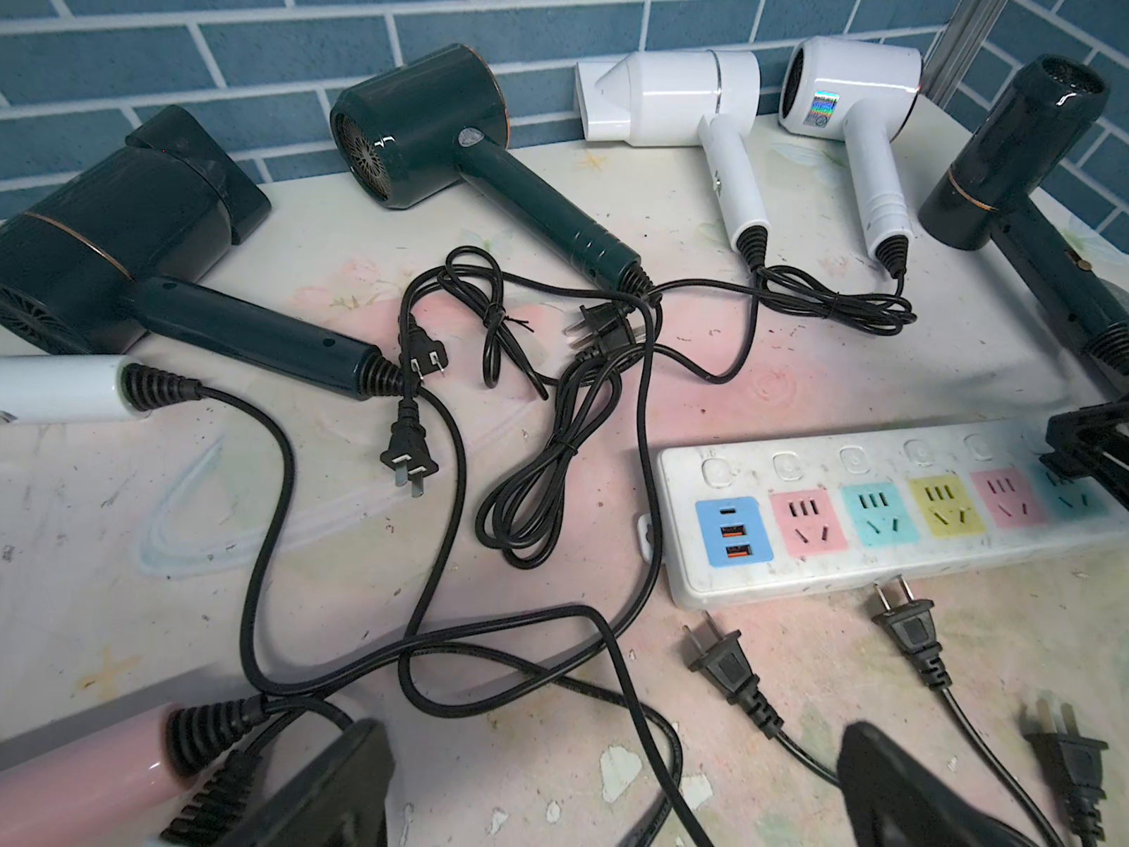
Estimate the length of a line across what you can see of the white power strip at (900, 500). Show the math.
Real span ≈ 7.8 cm
Edges: (892, 430), (910, 576)
Span in pixels = √((910 - 892)² + (576 - 430)²) = 147 px
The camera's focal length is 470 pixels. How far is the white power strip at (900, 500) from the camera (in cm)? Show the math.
Distance from the camera = focal length · real span / span in pixels = 470 · 7.8 / 147 = 24.9 cm
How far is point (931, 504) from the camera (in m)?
0.26
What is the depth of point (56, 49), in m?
0.28
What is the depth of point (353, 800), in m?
0.08
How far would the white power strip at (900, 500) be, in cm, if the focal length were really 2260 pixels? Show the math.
Distance from the camera = focal length · real span / span in pixels = 2260 · 7.8 / 147 = 119.9 cm
